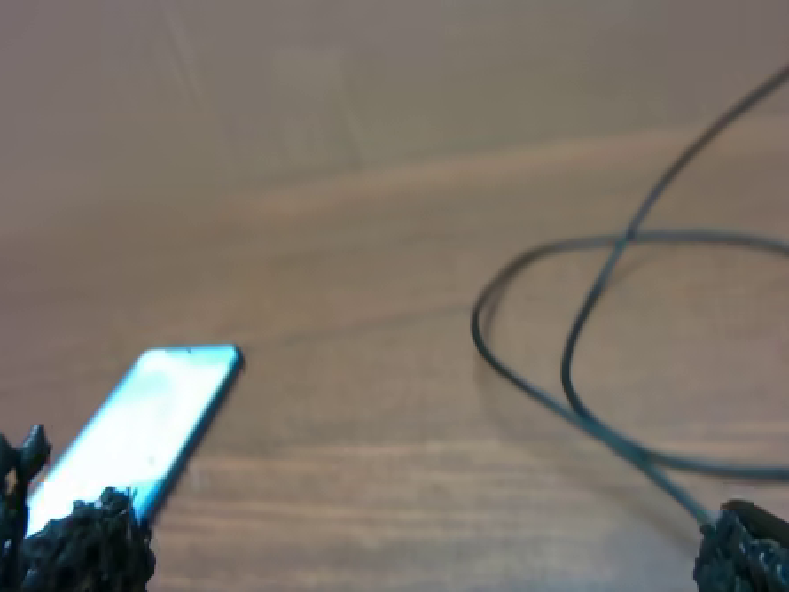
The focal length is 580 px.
From the fingertips, how far forward (along the gripper axis) is the phone at (128, 452)? Ignoring sideways offset, the phone at (128, 452) is ahead of the fingertips along the gripper's pointing direction by 180 millimeters.
Side offset from my fingertips to the phone at (128, 452)? I need to move sideways to line up with the phone at (128, 452), and the move is 170 millimeters to the left.
